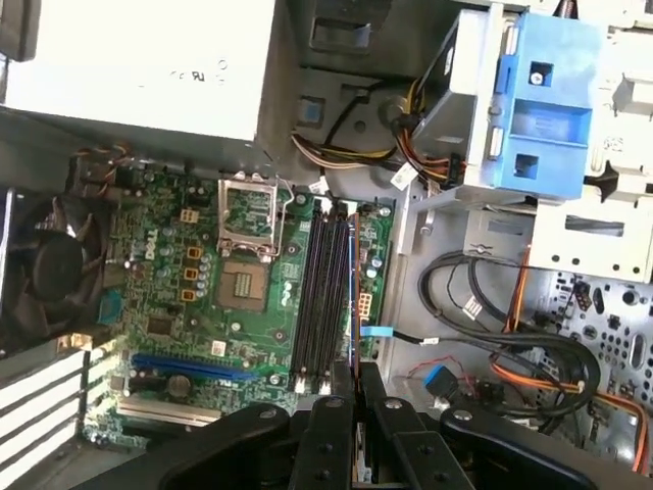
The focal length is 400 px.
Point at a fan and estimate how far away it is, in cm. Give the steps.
Pixel: (57, 234)
Endpoints: (47, 339), (62, 196)
Size in the image = sqrt((62 - 47)^2 + (339 - 196)^2) = 144 px
Actual size: about 8.9 cm
Distance = focal length * actual size / size in the image = 400 * 8.9 / 144 = 24.7 cm
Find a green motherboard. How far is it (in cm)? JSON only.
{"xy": [194, 300], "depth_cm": 35.0}
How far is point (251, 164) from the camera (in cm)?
28.1
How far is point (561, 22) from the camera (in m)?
0.19
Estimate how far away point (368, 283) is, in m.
0.34
